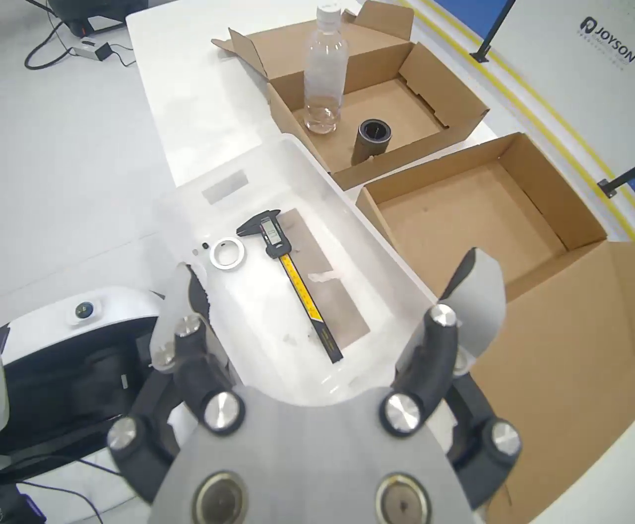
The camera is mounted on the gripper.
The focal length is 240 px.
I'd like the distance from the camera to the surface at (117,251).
106.4cm
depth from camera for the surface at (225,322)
31.4cm
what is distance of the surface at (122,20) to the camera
167.9cm
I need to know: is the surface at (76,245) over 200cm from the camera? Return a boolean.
false
